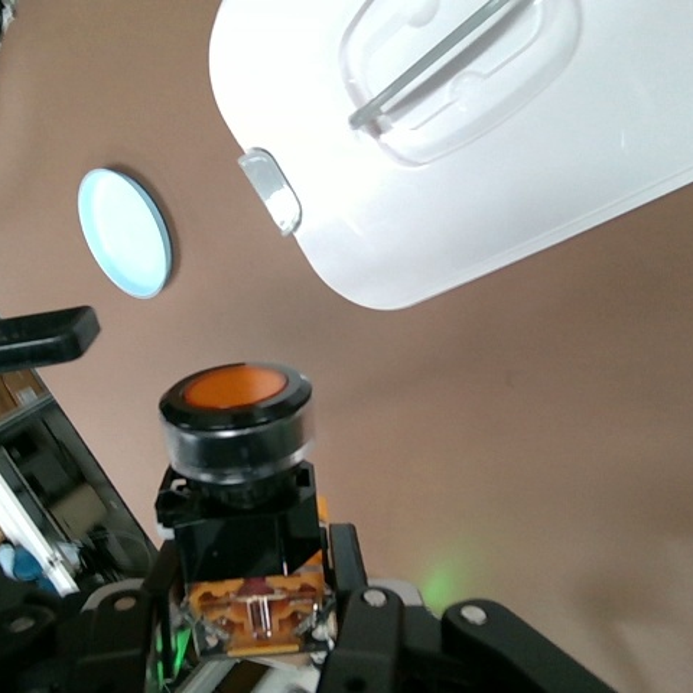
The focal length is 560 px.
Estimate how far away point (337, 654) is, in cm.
9.3
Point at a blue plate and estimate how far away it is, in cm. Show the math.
Location: (124, 227)
Endpoints: (94, 169), (156, 293)
Span in the image = sqrt((156 - 94)^2 + (293 - 169)^2) = 139 px
Physical span ≈ 18.6 cm
Distance from the camera = focal length * physical span / span in the image = 560 * 18.6 / 139 = 74.9 cm
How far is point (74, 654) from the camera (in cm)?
10.5
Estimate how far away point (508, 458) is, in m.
0.577
